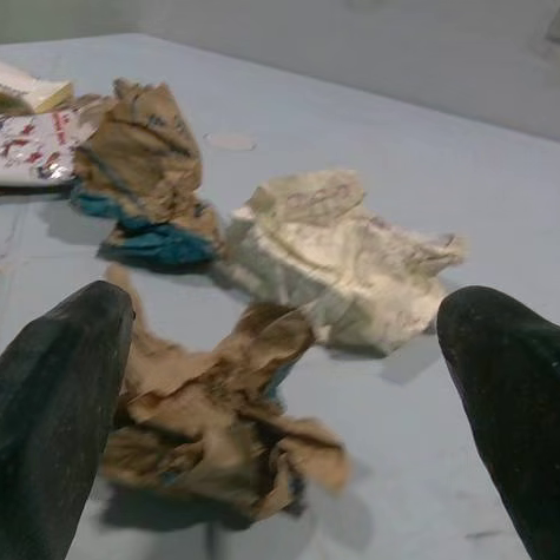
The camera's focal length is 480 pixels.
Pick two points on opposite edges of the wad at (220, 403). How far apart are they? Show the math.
Actual size: about 6.0 cm
Opposite edges: (198, 495), (242, 315)
Apparent size = sqrt((242 - 198)^2 + (495 - 315)^2) = 185 px
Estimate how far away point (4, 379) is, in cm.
6.3
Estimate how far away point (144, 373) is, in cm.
14.6
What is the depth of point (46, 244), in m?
0.268
